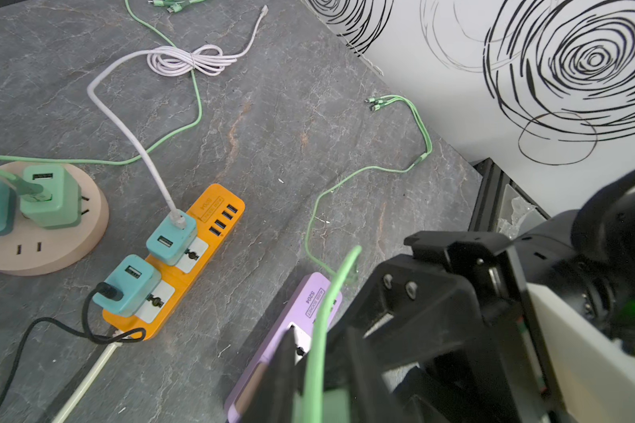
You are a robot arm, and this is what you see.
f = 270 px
When adding a border on one side to centre the round beige socket hub, which side is left without a border, left or right? right
If the camera had to face the light green plug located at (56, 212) squarely, which way would it rotate, left or right? left
